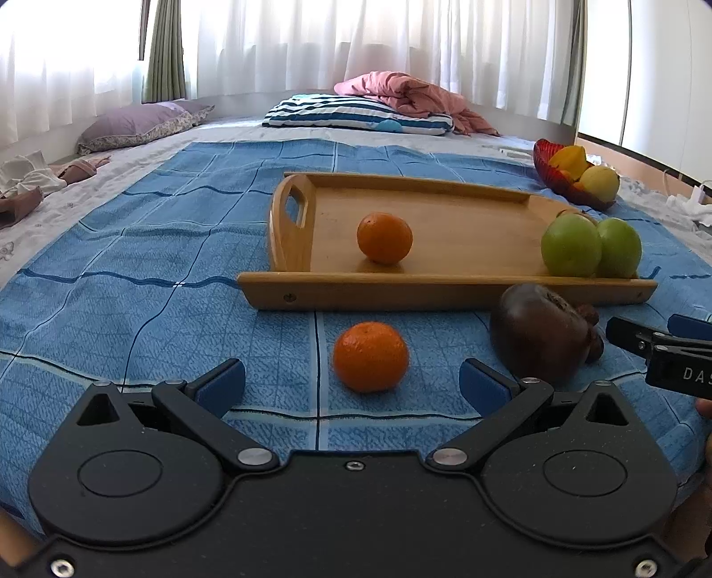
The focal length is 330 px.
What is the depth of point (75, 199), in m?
0.408
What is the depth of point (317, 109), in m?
1.112
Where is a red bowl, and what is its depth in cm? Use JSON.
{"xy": [545, 149], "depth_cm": 61.1}
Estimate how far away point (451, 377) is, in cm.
16.8
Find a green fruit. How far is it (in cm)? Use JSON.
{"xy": [569, 241], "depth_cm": 23.3}
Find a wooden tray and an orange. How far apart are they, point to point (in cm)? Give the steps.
Wooden tray: pixel (475, 235), depth ≈ 32.4 cm
Orange: pixel (369, 358), depth ≈ 14.8 cm
Difference in the image plane ≈ 14.3 cm
Depth difference = 32.4 - 14.8 = 17.6 cm
Total distance = √(difference in the image plane² + depth difference²) = √(14.3² + 17.6²) = 22.7 cm
